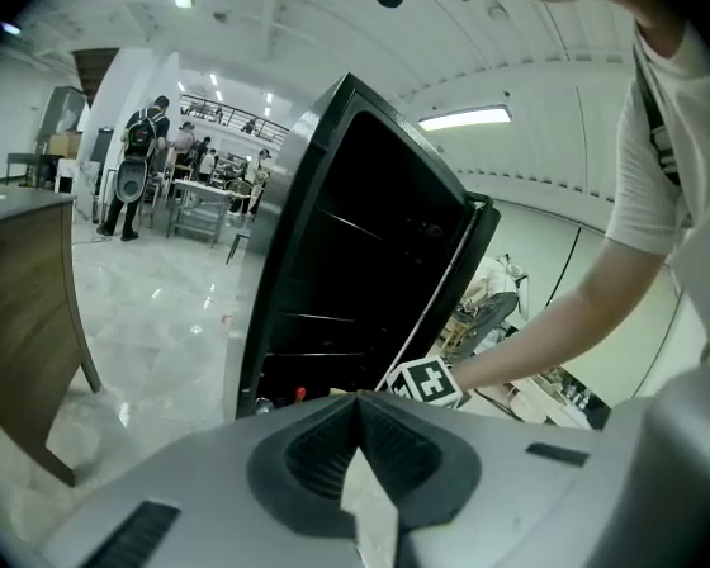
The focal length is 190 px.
depth from camera for point 415,260 around 0.452 metres
is point 445,198 closer than 0.2 metres to the camera
Answer yes or no. no
What distance separates point 271,287 from the camera? around 0.236 metres
From this vantage point, how far off is point 502,173? around 2.409 metres
Which is the far one, point 454,277 or point 204,244? point 204,244
Could you estimate how far point 459,143 is from the camera? around 2.379 metres
